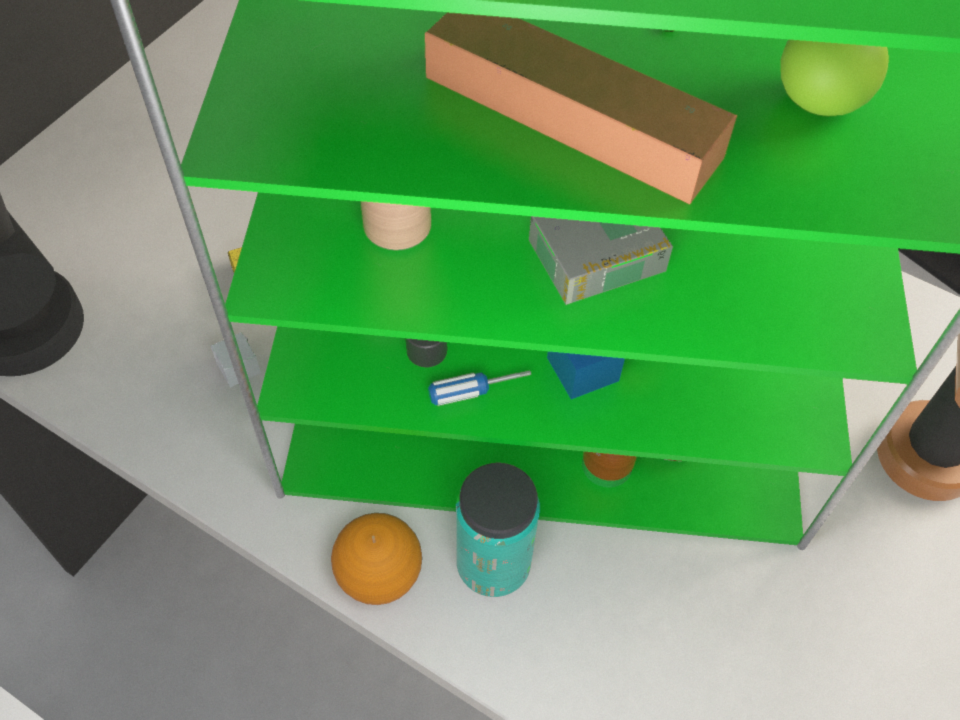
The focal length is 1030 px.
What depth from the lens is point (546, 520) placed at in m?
1.013

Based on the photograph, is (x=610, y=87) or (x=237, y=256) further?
(x=237, y=256)

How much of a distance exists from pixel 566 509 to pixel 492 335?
0.307 metres

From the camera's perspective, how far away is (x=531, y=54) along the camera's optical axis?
656 mm

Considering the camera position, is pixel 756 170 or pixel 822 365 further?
pixel 822 365

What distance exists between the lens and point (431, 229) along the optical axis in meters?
0.818

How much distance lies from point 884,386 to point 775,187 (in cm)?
53.8

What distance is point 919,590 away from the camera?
0.981m

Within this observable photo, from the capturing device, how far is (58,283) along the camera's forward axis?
111.8 centimetres

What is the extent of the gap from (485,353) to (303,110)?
322 mm

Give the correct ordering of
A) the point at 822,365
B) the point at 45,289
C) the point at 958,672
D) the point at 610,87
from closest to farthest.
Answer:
the point at 610,87 → the point at 822,365 → the point at 958,672 → the point at 45,289

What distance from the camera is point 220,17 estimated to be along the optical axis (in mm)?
1415

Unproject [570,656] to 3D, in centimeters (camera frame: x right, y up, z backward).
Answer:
(8.2, -27.0, -94.0)

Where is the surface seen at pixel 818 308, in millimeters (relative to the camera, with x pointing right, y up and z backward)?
(256, 39, -782)

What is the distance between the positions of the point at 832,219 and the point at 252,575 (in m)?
1.448

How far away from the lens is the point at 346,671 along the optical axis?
5.781 ft

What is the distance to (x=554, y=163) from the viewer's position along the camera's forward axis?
657 millimetres
